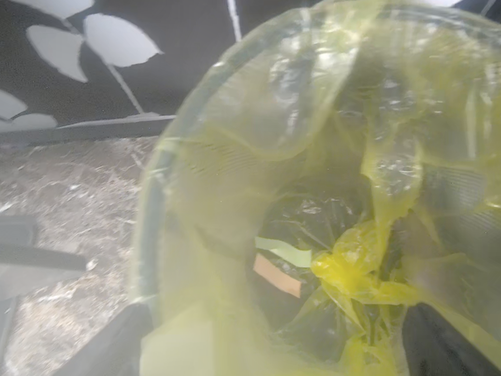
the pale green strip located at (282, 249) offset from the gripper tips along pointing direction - 20 cm
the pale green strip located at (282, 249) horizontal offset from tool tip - Right 1 cm
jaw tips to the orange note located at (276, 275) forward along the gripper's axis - 18 cm
